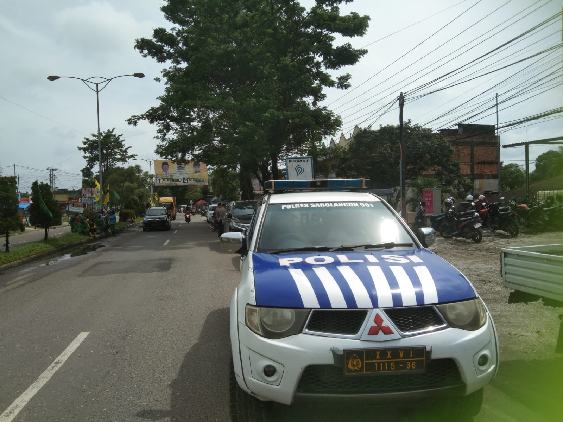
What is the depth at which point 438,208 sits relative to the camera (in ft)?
70.5

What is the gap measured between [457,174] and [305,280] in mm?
36547

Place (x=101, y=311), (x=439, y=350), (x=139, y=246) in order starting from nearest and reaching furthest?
(x=439, y=350) → (x=101, y=311) → (x=139, y=246)

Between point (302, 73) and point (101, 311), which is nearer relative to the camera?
point (101, 311)

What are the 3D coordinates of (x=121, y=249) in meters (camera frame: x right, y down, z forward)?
(-6.11, 1.49, 16.89)

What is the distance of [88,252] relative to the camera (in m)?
16.7

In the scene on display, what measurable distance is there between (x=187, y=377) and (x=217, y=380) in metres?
0.30

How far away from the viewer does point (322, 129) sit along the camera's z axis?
26.0 meters

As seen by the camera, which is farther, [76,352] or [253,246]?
[76,352]

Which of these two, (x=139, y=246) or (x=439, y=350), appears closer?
(x=439, y=350)

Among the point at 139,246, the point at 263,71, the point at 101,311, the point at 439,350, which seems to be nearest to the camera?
the point at 439,350

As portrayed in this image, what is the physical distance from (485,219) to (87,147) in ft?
155

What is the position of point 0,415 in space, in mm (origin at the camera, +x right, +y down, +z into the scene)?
(-2221, 1617, 3500)

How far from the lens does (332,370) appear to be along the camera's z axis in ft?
8.88

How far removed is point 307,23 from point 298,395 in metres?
24.6

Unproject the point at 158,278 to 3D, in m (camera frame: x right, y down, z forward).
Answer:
(-2.73, 1.50, 9.83)

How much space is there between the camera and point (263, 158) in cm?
2467

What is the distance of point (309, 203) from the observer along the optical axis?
15.0 ft

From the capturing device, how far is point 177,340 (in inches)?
208

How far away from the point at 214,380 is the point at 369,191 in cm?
330

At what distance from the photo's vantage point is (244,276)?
3.49 meters

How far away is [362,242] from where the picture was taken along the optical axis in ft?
13.4

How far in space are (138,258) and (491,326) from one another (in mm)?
12209
